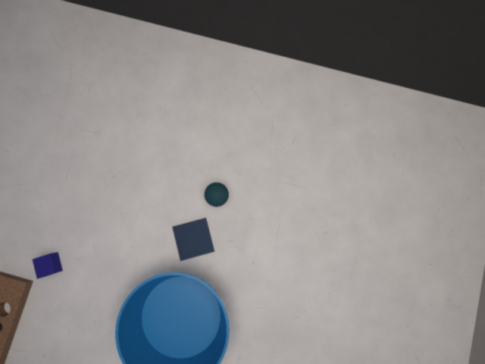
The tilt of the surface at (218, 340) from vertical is 12°.
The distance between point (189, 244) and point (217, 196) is 10.3 centimetres.
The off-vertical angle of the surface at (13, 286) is 90°.
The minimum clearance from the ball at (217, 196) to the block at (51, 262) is 27.4 centimetres.
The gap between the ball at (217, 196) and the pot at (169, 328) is 11.7 centimetres.
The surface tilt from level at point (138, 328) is 77°.
